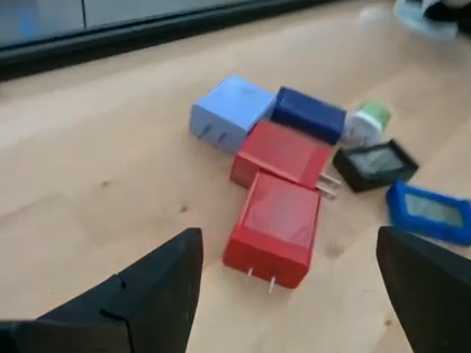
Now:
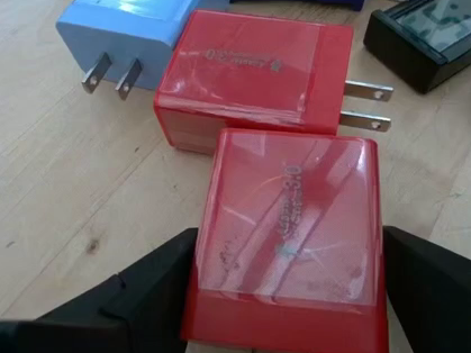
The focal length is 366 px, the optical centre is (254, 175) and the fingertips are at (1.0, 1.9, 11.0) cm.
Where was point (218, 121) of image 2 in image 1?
[261, 170]
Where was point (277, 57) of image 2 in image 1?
[293, 152]
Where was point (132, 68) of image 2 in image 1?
[221, 135]
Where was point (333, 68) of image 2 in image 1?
[316, 164]
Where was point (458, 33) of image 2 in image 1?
[376, 169]
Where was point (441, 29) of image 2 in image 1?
[369, 165]
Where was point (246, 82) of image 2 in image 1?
[278, 157]
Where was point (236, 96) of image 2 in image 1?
[273, 161]
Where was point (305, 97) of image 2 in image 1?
[302, 172]
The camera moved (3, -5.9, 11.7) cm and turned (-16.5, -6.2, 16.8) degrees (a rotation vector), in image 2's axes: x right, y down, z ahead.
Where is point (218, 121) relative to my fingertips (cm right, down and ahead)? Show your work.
Same point in image 1: (261, 170)
Lens distortion: small
Without the rotation = (261, 170) rotated by (16.5, 6.2, -16.8) degrees = (284, 54)
Parallax in y = 54 - 121 = -67 px
Pixels from centre = 54 - 175 = -121 px
Depth = (focal length * move down - pixels from centre * move ahead) / parallax = (366 * (-5.9) - (-121) * 11.7) / (-67) = (-2159.4 - (-1415.7)) / (-67) = -743.7 / (-67) = 11.1 cm
Right of the camera = (x - centre x) * depth / focal length = (218 - 254) * 11.1 / 366 = -1.1 cm
Down from the camera = (y - centre y) * depth / focal length = (121 - 175) * 11.1 / 366 = -1.6 cm
From the fingertips = (right, down, depth) - fingertips = (-1.1, -1.6, 11.1) - (1.0, 1.9, 11.0) = (-2.1, -3.5, 0.1) cm
Between the fingers? no
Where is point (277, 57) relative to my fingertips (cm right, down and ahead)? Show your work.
Same point in image 1: (293, 152)
Lens distortion: small
Without the rotation = (293, 152) rotated by (16.5, 6.2, -16.8) degrees = (312, 24)
Parallax in x = 312 - 277 = 35 px
Pixels from centre = 312 - 254 = 58 px
Depth = (focal length * move right - pixels from centre * move ahead) / parallax = (366 * 3 - 58 * 11.7) / 35 = (1098 - 678.6) / 35 = 419.4 / 35 = 12.0 cm
Right of the camera = (x - centre x) * depth / focal length = (277 - 254) * 12.0 / 366 = 0.8 cm
Down from the camera = (y - centre y) * depth / focal length = (57 - 175) * 12.0 / 366 = -3.9 cm
From the fingertips = (right, down, depth) - fingertips = (0.8, -3.9, 12.0) - (1.0, 1.9, 11.0) = (-0.2, -5.8, 1.0) cm
Between the fingers? no
